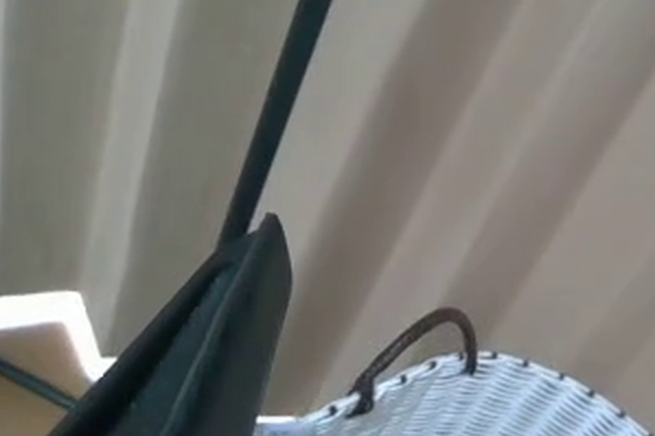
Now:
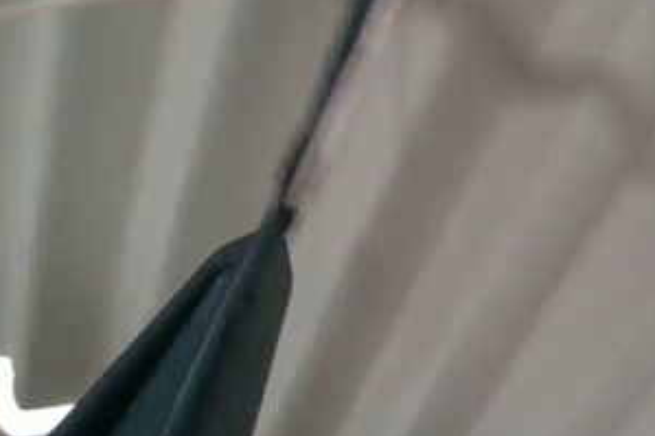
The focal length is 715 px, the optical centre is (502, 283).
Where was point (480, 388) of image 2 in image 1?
[526, 250]
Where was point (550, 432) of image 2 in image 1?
[603, 302]
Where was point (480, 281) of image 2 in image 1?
[534, 112]
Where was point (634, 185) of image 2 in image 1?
out of view
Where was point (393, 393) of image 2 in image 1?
[425, 260]
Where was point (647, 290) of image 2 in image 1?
out of view
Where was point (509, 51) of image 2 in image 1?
out of view
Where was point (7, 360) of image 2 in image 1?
out of view
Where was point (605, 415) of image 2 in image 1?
out of view
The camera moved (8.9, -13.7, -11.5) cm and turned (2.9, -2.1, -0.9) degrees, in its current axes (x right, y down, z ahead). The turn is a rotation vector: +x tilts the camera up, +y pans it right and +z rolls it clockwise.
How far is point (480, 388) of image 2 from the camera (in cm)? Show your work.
In image 1: (526, 250)
Lens distortion: small
Without the rotation = (526, 250) rotated by (-2.9, 2.1, 0.9) degrees = (552, 287)
Disparity in y = 287 - 388 = -101 px
Pixels from centre = 287 - 283 = 4 px
Depth = (focal length * move down - pixels from centre * move ahead) / disparity = (715 * (-13.7) - 4 * (-11.5)) / (-101) = (-9795.5 - (-46)) / (-101) = -9749.5 / (-101) = 96.5 cm
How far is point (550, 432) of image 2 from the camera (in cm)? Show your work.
In image 1: (603, 302)
Lens distortion: small
Without the rotation = (603, 302) rotated by (-2.9, 2.1, 0.9) degrees = (630, 340)
Disparity in y = 340 - 432 = -92 px
Pixels from centre = 340 - 283 = 57 px
Depth = (focal length * move down - pixels from centre * move ahead) / disparity = (715 * (-13.7) - 57 * (-11.5)) / (-92) = (-9795.5 - (-655.5)) / (-92) = -9140 / (-92) = 99.3 cm
